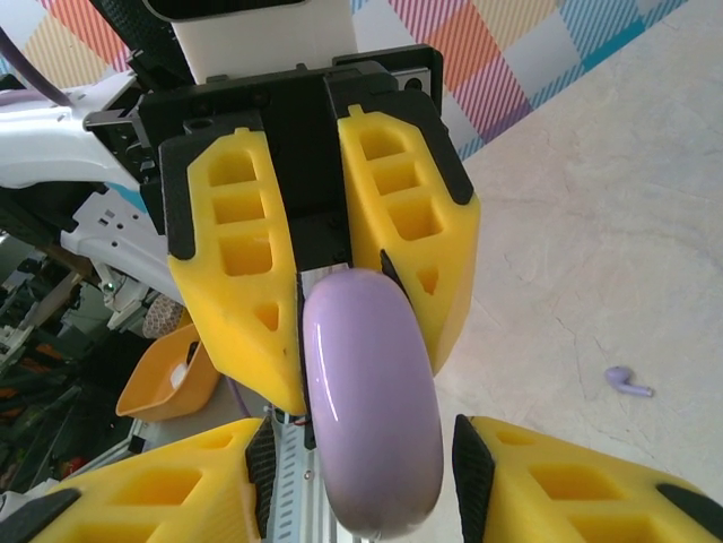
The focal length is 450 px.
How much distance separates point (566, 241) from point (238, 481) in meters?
0.454

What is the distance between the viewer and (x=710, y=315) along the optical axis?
0.325 m

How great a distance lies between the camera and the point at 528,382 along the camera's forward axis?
0.389 metres

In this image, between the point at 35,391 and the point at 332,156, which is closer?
the point at 332,156

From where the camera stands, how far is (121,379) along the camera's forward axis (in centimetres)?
316.6

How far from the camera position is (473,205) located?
9.8 centimetres

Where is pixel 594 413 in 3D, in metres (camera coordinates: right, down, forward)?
(0.183, 0.107, 0.337)

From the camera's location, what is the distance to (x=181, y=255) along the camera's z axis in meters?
0.091

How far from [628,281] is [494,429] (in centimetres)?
36.9

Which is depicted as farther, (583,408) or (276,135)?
(583,408)

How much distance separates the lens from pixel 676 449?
0.291m

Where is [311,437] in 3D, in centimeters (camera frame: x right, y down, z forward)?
(-5.2, 19.1, 51.5)

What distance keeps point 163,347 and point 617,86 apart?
2.851 feet

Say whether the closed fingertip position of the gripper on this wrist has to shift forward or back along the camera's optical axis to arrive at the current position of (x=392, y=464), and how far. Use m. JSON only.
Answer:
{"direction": "back", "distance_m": 0.028}

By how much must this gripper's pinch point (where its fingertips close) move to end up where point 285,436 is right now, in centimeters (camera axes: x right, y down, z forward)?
(-9.1, 17.1, 46.7)

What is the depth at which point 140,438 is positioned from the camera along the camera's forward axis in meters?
0.818

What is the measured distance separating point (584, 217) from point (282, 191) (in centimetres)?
41.1

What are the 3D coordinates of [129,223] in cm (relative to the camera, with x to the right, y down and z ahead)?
(-22.0, -4.8, 42.9)

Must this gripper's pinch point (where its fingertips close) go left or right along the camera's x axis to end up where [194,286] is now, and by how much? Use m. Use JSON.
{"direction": "left", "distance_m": 0.034}

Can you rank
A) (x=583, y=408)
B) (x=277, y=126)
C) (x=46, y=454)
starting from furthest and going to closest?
(x=46, y=454), (x=583, y=408), (x=277, y=126)

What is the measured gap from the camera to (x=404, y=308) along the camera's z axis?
75mm

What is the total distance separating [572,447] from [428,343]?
29 millimetres

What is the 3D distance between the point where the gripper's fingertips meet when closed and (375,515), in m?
0.025

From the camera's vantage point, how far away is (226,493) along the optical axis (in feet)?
0.210

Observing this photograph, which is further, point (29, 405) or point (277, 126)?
point (29, 405)

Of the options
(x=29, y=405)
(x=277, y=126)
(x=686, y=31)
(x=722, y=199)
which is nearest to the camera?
(x=277, y=126)

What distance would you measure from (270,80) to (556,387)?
346 mm
